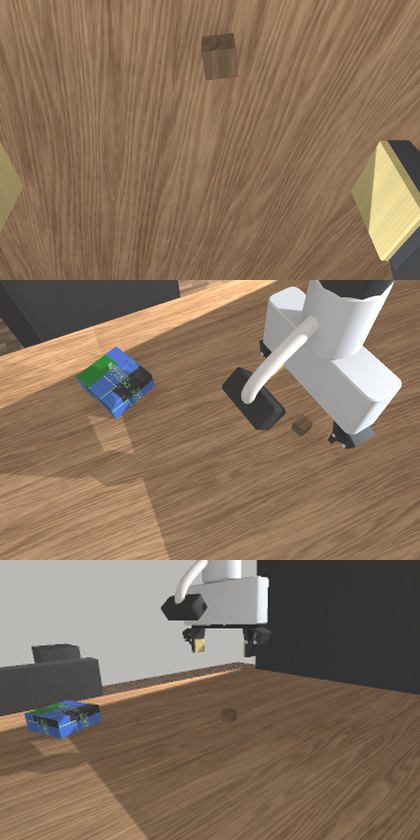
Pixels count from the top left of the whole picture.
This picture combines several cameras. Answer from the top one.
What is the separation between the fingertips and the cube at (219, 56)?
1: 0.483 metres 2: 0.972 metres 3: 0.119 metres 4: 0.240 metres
3
